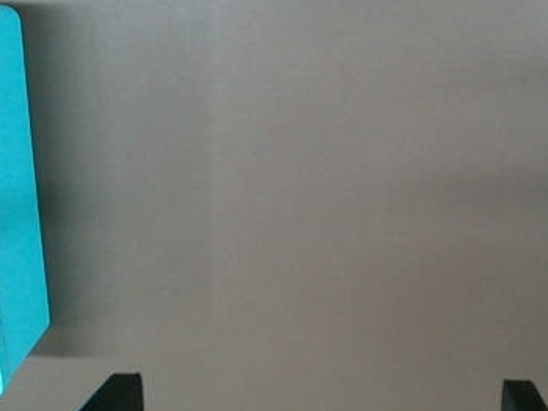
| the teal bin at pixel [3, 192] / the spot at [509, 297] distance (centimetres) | 44.9 |
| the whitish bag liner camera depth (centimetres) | No whitish bag liner in view. |
